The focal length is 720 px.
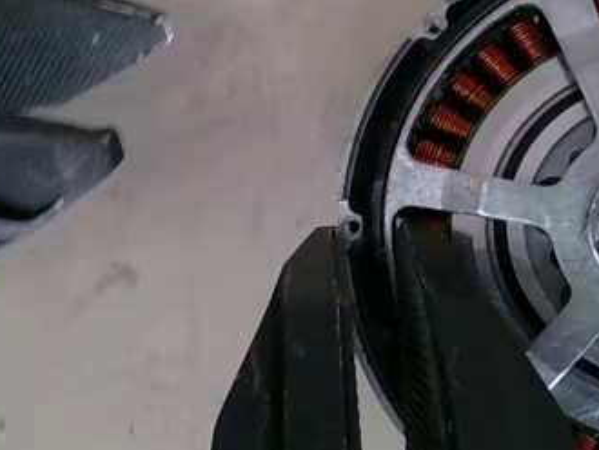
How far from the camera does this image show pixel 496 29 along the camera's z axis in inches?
3.75

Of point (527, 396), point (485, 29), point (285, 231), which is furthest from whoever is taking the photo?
point (285, 231)

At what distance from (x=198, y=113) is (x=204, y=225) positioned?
0.03 metres

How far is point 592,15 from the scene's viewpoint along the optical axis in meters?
0.09

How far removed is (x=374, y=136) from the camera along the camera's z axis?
0.10m

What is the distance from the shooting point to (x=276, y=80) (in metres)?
0.16

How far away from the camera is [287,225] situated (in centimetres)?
15.2

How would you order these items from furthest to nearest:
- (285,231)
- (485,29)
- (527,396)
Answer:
(285,231), (485,29), (527,396)

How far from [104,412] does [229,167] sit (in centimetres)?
6.4

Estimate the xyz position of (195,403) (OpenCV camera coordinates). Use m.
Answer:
(-0.022, 0.038, 0.158)

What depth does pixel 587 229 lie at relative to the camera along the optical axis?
3.52 inches

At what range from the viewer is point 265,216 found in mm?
154

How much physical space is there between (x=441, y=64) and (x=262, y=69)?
0.233 feet

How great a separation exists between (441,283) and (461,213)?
0.063 ft

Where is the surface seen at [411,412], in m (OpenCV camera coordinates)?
(0.012, 0.019, 0.078)

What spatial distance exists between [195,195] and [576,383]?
0.306 feet

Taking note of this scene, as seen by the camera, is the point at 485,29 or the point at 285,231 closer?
the point at 485,29

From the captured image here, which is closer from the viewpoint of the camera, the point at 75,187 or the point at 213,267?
the point at 75,187

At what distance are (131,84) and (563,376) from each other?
0.12m

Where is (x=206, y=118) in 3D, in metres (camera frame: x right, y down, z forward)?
(-0.021, -0.024, 0.162)

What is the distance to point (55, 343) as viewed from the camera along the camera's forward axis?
0.17m

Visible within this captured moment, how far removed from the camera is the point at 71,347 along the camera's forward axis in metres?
0.17

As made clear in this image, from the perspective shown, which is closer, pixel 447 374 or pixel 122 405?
pixel 447 374
